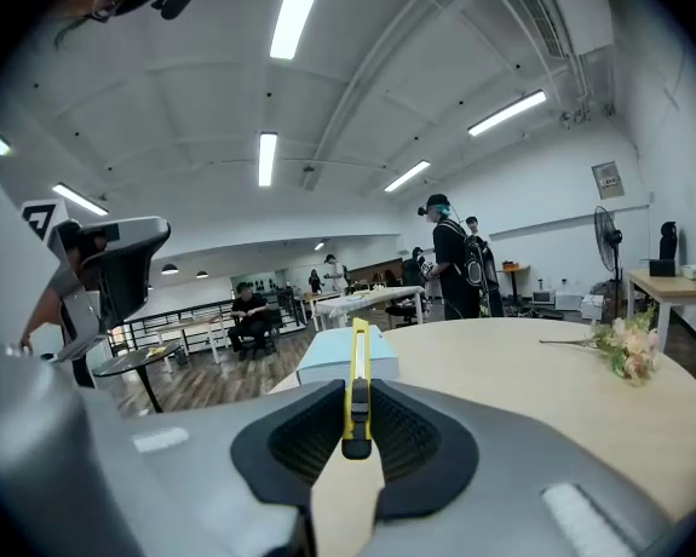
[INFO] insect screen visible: 0.
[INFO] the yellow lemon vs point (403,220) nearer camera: No yellow lemon in this image.
